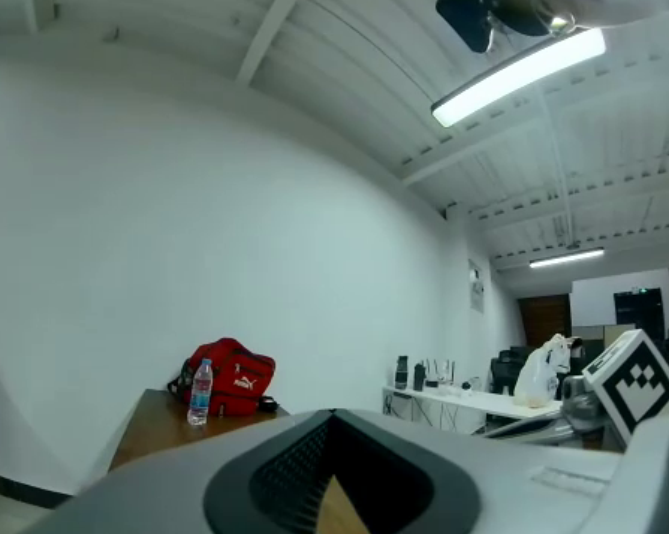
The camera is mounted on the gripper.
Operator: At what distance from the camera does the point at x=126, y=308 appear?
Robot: 0.75 metres.
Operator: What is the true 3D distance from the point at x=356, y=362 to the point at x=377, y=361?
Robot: 0.22 metres.
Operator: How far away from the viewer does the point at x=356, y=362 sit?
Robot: 1.44 metres.
